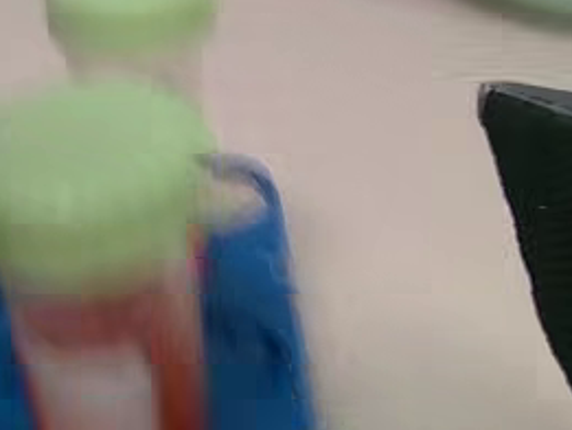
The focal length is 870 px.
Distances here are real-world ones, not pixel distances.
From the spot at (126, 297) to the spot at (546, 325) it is 5.2cm.
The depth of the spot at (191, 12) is 17.1cm.
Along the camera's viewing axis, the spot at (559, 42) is 41.9cm out.
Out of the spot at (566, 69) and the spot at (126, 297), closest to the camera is the spot at (126, 297).
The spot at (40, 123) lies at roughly 10.9cm from the camera.
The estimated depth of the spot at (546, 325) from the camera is 9.5cm.
